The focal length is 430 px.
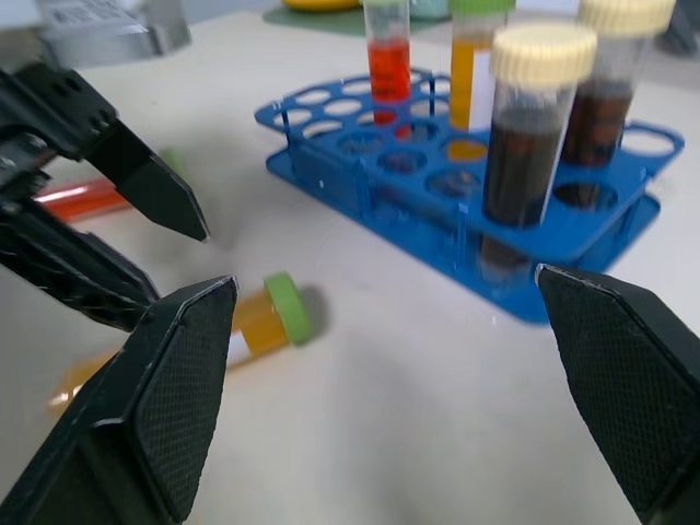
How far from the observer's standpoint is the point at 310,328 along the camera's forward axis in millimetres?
195

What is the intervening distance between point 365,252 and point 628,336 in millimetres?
190

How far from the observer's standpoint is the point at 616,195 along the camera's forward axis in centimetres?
20.0

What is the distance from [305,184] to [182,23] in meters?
0.17

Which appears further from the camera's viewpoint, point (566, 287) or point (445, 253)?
point (445, 253)

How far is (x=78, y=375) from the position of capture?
0.18 meters

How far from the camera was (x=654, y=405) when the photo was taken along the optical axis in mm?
64

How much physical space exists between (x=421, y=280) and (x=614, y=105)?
0.396 ft

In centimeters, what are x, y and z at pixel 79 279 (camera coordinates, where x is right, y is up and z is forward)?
(-9.0, -0.6, 14.9)

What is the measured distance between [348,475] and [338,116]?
223 millimetres

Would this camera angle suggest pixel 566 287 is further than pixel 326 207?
No

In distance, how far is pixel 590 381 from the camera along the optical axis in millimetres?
80

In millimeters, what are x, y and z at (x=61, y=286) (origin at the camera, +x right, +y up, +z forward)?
(-98, -8, 151)

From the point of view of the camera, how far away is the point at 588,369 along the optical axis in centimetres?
8.0

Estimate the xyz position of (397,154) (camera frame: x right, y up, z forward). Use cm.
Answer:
(3.2, 6.3, 25.2)

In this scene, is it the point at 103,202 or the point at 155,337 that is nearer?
the point at 155,337

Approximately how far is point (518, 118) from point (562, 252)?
57 millimetres

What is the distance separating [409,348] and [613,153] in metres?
0.14

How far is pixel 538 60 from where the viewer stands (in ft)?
0.47

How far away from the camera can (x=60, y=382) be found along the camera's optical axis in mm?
205

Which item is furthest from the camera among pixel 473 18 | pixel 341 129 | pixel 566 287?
pixel 341 129

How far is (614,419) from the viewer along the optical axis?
0.07 m

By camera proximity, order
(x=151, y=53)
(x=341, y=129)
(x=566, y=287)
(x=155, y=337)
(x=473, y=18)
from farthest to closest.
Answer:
1. (x=341, y=129)
2. (x=473, y=18)
3. (x=151, y=53)
4. (x=566, y=287)
5. (x=155, y=337)
